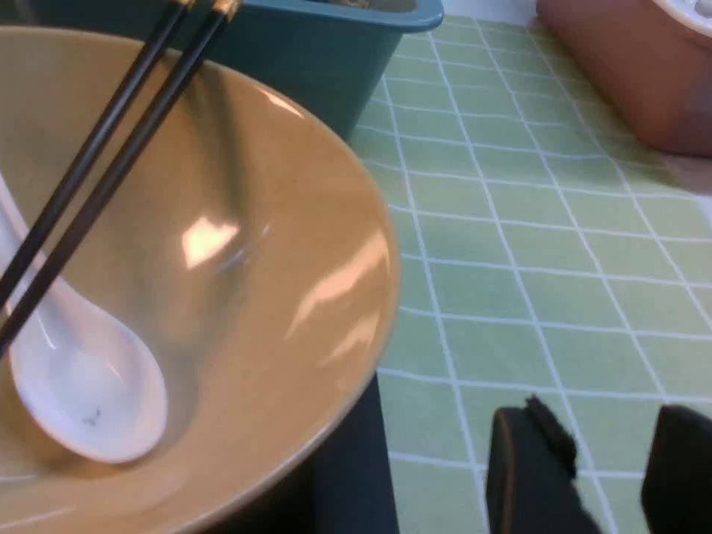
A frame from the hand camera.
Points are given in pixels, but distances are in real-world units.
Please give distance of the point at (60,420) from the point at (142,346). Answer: 42mm
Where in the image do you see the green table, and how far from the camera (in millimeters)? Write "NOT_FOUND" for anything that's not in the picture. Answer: (528,260), 368mm
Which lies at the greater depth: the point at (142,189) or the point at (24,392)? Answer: the point at (142,189)
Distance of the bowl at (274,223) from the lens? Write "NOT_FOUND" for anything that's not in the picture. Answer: 265mm
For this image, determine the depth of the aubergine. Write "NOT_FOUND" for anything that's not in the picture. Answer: NOT_FOUND
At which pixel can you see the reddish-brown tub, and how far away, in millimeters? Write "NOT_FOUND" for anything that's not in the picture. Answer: (676,89), 446mm
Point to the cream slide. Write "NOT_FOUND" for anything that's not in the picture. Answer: NOT_FOUND
